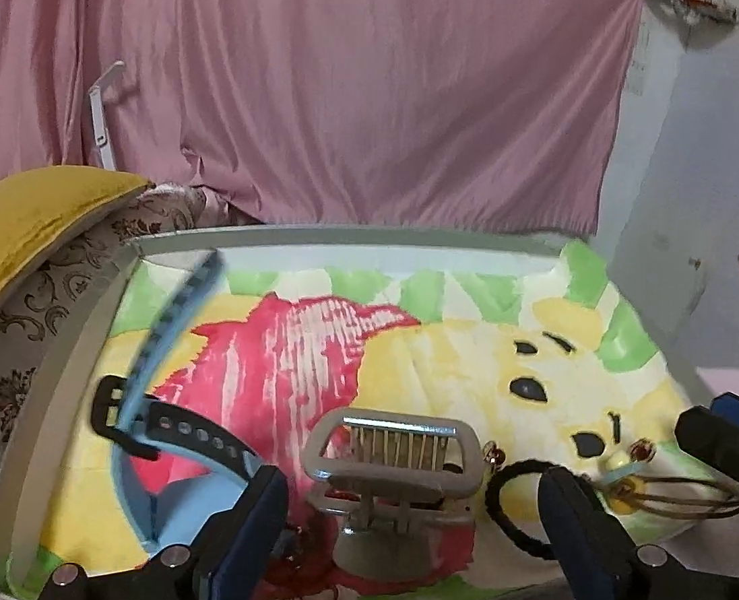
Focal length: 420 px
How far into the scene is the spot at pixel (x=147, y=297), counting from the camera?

0.251 m.

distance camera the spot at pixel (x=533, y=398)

0.208 m.

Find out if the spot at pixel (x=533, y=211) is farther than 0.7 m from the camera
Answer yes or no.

Yes.

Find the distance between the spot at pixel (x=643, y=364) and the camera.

0.232 m.

